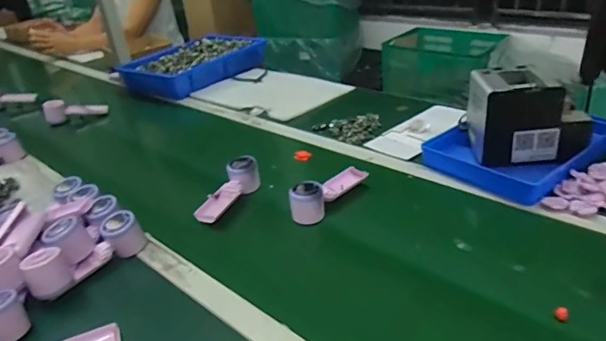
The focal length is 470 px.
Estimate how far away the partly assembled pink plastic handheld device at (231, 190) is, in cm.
84.1
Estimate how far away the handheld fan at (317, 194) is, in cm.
81.0
